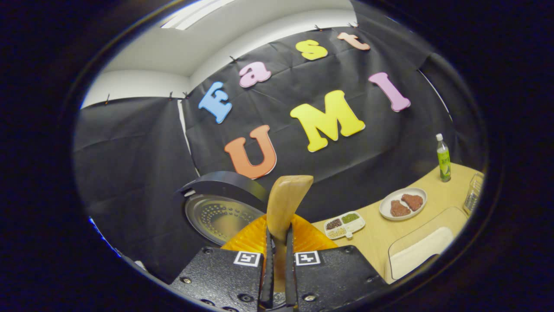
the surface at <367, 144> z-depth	24 in
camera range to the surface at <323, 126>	27 in
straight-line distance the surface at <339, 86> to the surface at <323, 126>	12 in
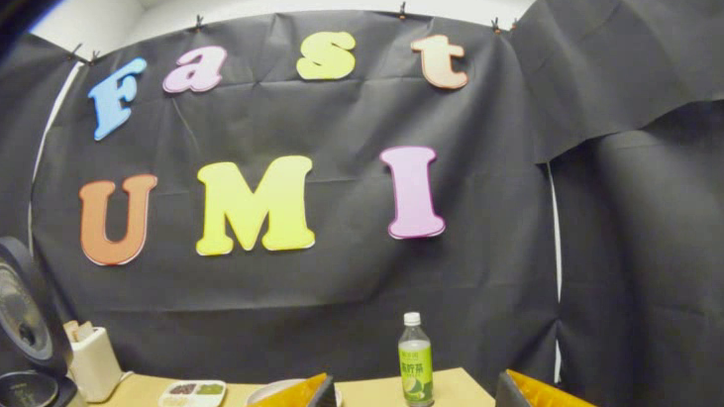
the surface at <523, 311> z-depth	32 in
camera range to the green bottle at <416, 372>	19 in
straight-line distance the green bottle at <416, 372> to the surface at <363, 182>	24 in
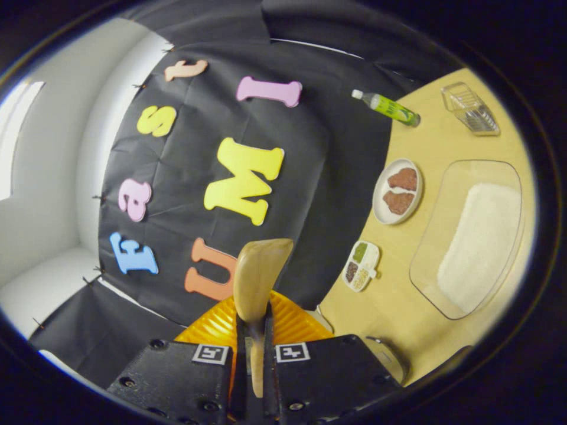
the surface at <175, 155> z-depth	29 in
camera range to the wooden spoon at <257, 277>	4 in
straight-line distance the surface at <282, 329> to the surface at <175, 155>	35 in
